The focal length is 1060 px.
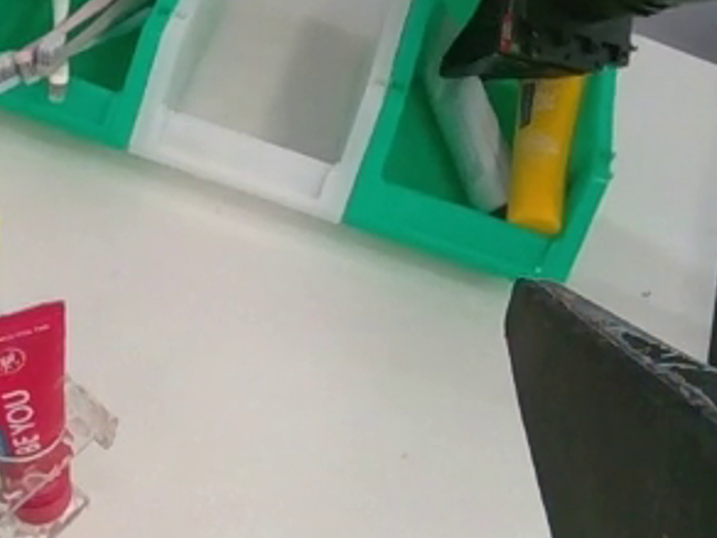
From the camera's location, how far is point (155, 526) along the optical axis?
18.87 inches

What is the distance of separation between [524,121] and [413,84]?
0.096 m

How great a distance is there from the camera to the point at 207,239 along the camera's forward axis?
570mm

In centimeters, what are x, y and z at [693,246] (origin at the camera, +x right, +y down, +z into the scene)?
(19.5, -1.5, 65.9)

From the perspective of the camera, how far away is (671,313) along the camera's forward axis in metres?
0.624

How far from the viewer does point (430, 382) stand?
0.558 metres

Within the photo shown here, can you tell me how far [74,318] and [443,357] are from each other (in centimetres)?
19.2

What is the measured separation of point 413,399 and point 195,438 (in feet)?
0.377

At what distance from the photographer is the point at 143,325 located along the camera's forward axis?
0.532 m

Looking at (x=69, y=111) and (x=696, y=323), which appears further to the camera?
(x=696, y=323)

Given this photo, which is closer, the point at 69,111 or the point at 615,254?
the point at 69,111

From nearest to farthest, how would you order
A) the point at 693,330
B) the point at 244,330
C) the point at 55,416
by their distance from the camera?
1. the point at 55,416
2. the point at 244,330
3. the point at 693,330

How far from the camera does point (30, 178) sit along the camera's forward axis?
562mm

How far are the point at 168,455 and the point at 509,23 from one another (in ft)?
0.911

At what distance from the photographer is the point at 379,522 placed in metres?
0.510

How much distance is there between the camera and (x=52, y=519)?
46.5cm

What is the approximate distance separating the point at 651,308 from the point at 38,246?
34.3 centimetres

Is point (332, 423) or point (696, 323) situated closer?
point (332, 423)

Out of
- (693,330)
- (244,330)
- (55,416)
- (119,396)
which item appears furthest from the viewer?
(693,330)

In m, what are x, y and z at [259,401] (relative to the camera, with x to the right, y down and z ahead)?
(-0.051, 0.065, 0.526)

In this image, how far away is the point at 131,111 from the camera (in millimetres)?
548

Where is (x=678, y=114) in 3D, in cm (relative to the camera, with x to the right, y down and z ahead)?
(20.8, -10.3, 72.4)

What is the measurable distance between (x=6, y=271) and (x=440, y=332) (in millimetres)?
231
